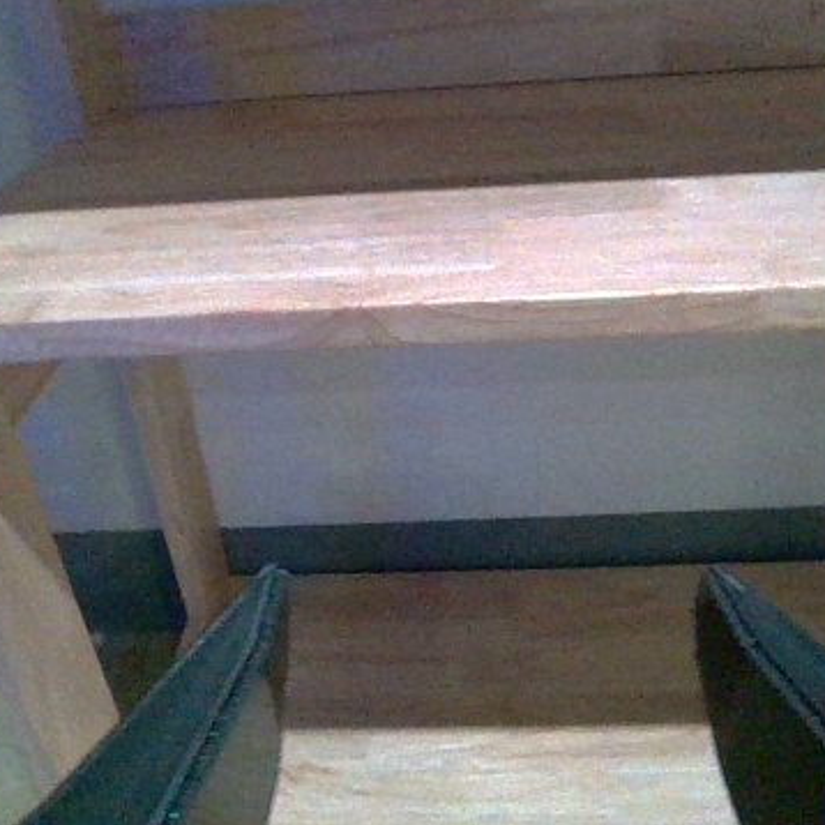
[request] how far is the bare shelf board near 545,250 in front of gripper along the direction its pointing
Give it in centimeters. Format: JSON
[reply] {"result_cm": 23.6}
[request] On which side, left or right, of the fingers is the bare shelf board near 545,250? Format: JSON
[reply] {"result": "right"}
